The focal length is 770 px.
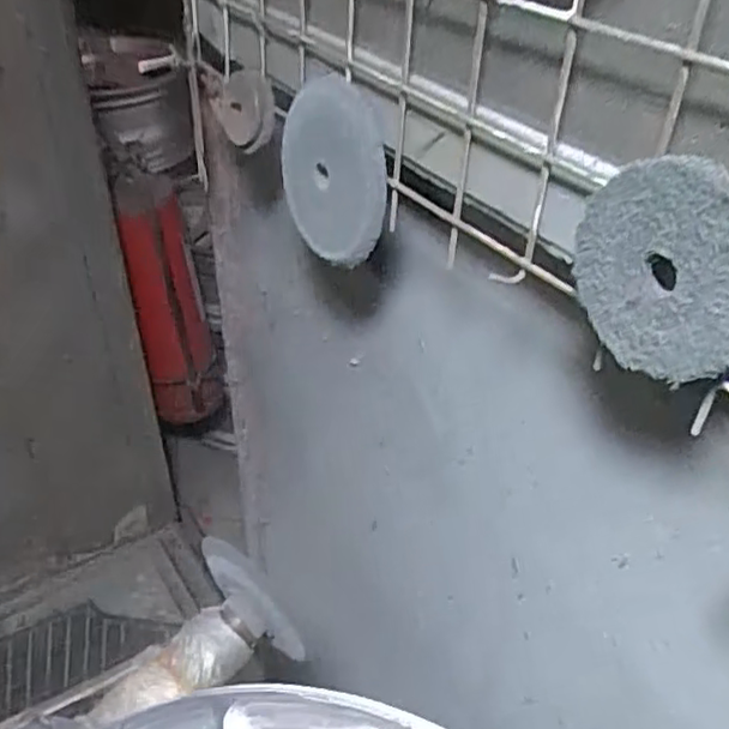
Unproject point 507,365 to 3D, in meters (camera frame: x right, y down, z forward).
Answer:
(0.092, 0.001, 0.497)

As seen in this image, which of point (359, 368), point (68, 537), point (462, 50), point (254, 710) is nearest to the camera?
point (254, 710)

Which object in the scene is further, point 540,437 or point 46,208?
point 46,208

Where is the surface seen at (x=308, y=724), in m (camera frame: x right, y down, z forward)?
(-0.024, 0.154, 0.321)

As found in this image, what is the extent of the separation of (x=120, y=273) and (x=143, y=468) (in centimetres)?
39.0

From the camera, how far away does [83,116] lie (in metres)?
1.131

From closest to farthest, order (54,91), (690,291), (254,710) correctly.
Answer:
(690,291)
(254,710)
(54,91)

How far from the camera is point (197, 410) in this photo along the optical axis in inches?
61.17

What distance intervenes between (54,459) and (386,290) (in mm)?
995

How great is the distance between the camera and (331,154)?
48.4 centimetres

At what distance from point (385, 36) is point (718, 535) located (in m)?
0.331

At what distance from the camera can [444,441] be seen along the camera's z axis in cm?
58.4

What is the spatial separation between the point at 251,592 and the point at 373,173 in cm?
36.5

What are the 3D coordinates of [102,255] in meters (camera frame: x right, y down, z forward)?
(-0.416, -0.171, 1.222)

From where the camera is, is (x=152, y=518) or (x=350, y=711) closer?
(x=350, y=711)

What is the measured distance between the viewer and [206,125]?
2.177 feet

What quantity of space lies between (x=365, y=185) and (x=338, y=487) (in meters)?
0.386

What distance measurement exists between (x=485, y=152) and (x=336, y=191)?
12.3 centimetres

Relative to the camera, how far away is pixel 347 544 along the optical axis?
30.51 inches

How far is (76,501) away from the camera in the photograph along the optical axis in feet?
4.689

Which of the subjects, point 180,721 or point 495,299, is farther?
point 495,299

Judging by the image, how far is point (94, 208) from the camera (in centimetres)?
119.5

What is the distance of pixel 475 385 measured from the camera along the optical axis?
1.728 feet
